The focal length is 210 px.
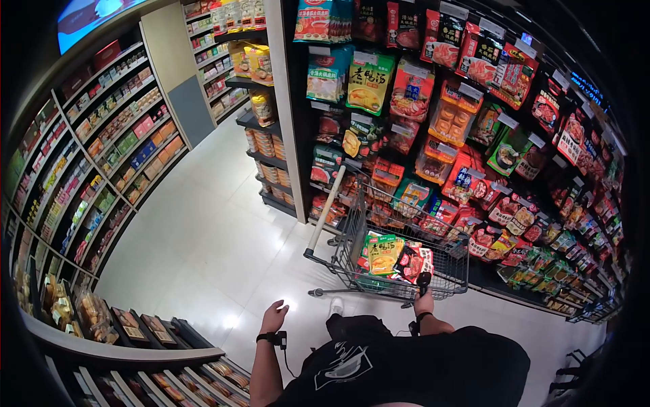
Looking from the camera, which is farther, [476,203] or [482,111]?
[476,203]

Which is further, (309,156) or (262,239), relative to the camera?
(262,239)

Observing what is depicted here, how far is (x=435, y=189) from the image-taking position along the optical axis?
109.0 cm

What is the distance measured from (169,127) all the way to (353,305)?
2.696m

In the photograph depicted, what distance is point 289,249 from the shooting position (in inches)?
67.25

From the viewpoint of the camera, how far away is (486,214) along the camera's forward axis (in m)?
0.987

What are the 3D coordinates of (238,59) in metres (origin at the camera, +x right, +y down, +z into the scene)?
(-0.425, -0.741, 0.842)

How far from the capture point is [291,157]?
47.09 inches

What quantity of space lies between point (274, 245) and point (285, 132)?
3.373 ft

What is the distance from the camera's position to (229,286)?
152.0 centimetres

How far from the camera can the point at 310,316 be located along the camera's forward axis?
4.319 feet

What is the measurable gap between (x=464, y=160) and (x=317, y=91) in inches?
32.15

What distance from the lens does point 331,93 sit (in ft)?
2.809

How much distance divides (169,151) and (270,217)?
5.427 ft

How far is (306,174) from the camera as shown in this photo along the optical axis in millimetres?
1367

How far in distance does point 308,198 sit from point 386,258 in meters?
0.735

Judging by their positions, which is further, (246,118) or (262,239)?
(262,239)

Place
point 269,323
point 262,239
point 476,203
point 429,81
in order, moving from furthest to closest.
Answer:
point 262,239 > point 476,203 > point 429,81 > point 269,323

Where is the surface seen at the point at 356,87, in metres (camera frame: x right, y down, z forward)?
(0.165, -0.511, 0.831)

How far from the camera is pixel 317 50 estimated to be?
69.6 centimetres

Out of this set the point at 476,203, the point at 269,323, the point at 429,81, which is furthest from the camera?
the point at 476,203

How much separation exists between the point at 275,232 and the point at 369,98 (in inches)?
52.82

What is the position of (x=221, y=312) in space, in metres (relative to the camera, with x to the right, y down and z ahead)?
(-0.779, 0.877, 1.339)
